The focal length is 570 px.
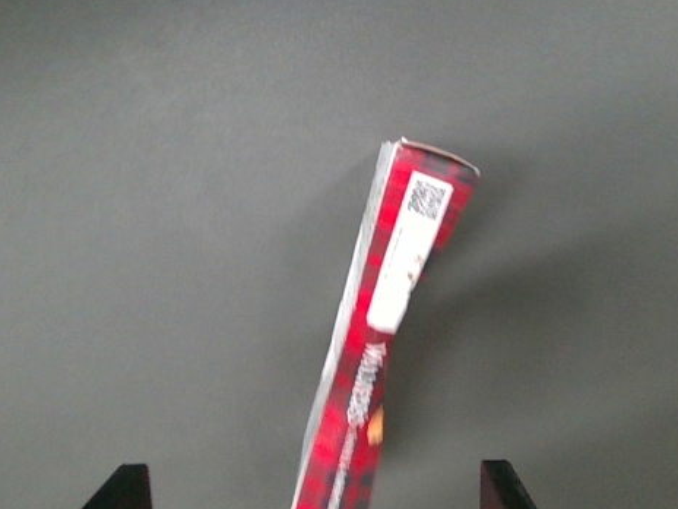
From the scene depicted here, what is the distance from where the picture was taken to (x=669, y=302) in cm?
36.1

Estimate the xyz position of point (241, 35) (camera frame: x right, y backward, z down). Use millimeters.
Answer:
(-57, -341, -128)

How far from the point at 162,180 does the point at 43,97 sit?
8.5 cm

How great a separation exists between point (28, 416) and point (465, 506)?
0.31 m

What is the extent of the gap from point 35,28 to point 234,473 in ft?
1.01

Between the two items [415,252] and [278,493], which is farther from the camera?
[278,493]

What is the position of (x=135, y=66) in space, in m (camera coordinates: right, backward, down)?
(-0.121, -0.346, -0.112)

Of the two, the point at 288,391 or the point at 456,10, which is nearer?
the point at 456,10

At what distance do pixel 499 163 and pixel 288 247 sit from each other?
0.14 meters

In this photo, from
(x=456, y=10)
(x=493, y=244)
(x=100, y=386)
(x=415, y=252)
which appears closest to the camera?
(x=415, y=252)

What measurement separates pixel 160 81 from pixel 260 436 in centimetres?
23.8

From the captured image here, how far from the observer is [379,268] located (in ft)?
0.85

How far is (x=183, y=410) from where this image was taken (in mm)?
384

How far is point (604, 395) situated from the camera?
374mm

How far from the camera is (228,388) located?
1.249 feet

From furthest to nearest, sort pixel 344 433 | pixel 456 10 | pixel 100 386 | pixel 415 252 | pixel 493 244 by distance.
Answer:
pixel 100 386 → pixel 493 244 → pixel 456 10 → pixel 344 433 → pixel 415 252

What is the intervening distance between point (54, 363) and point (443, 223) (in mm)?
283

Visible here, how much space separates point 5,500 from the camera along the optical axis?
1.318 feet

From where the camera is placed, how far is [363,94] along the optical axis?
34.5 cm

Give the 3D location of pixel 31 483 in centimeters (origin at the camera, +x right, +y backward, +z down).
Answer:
(-21.9, -39.8, 16.3)

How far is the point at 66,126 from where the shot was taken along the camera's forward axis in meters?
0.35

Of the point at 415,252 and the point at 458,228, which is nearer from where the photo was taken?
the point at 415,252

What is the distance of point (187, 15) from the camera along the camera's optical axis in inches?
13.39
